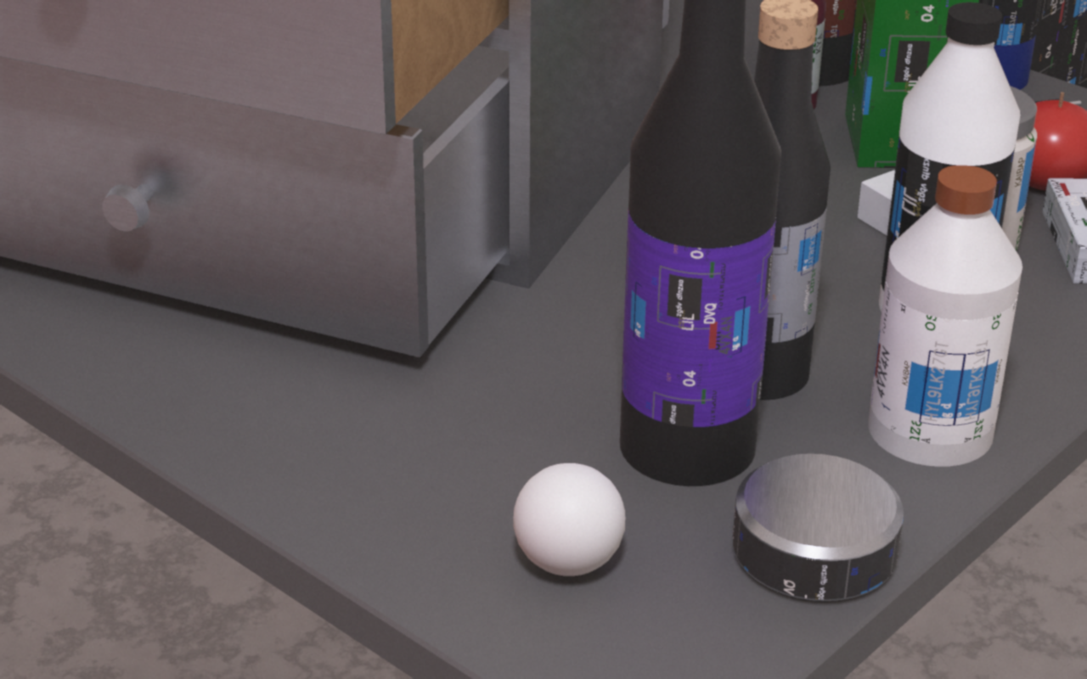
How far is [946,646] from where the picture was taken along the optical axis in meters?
2.060

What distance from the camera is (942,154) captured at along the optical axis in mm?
1107

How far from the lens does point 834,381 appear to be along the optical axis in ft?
3.714

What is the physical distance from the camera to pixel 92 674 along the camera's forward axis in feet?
6.604

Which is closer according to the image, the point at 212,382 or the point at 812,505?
the point at 812,505

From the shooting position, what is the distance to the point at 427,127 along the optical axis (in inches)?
52.75

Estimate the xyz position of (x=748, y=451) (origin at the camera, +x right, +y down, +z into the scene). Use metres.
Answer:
(0.112, 0.061, 1.054)

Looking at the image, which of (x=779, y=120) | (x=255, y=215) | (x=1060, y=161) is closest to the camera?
(x=779, y=120)

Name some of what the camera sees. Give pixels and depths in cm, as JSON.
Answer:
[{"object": "bottle", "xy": [945, 327], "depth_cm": 101.5}, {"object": "can", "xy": [817, 527], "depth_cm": 96.3}]

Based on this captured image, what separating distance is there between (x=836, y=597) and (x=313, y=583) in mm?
265

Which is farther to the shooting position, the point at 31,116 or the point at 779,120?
the point at 31,116

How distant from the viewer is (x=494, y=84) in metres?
1.160

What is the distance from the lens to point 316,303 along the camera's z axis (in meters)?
1.131

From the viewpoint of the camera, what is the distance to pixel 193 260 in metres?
1.152

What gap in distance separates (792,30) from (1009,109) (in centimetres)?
17.3

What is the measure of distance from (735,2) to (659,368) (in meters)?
0.200

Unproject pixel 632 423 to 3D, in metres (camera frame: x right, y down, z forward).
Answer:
(0.048, 0.045, 1.047)

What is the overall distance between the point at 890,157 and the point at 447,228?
1.237 ft
